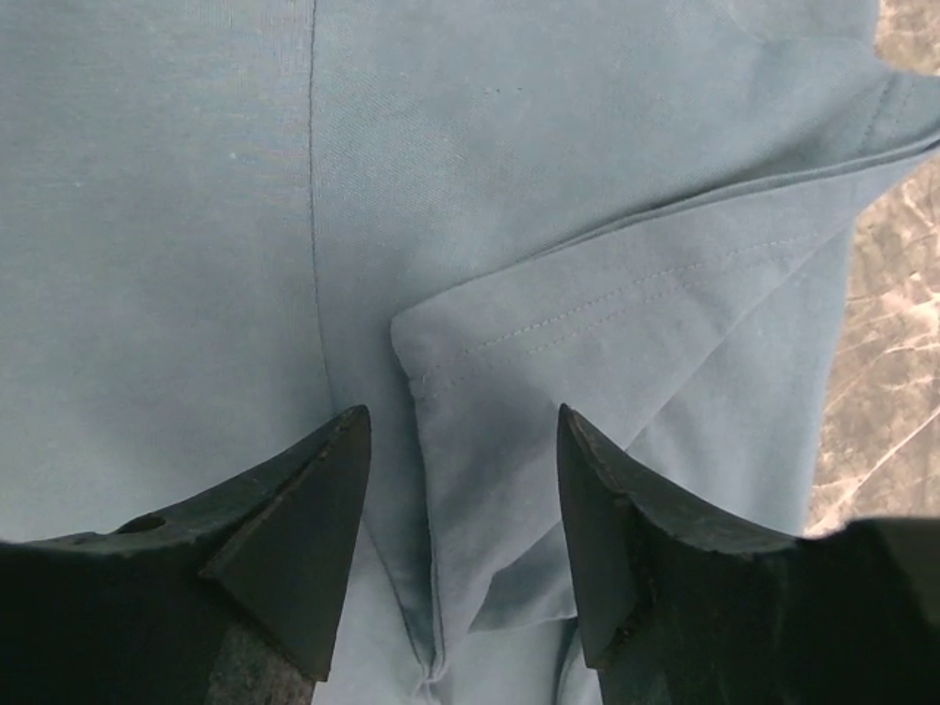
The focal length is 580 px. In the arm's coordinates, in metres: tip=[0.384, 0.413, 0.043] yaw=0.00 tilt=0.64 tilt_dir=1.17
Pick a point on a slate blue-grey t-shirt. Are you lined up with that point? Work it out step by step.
Slate blue-grey t-shirt: pixel (461, 219)
Going straight down, the gripper lands at: (453, 408)
Gap right in the image ≈ 0.006 m
Gap up in the image ≈ 0.050 m
Image right, in the arm's axes = (cos(yaw), sin(yaw)) = (cos(0.00), sin(0.00)) = (1.000, 0.000)
Image up, in the arm's axes = (-sin(yaw), cos(yaw)) = (0.000, 1.000)
Move = gap right × image right + gap up × image up = 0.006 × (1.000, 0.000) + 0.050 × (0.000, 1.000) = (0.006, 0.050) m
Goal = tip + move = (0.384, 0.413) + (0.006, 0.050) = (0.390, 0.463) m
Distance to move = √(0.006² + 0.050²) = 0.050 m
Lined up (within 0.02 m)? 0.050 ≥ 0.02, so no
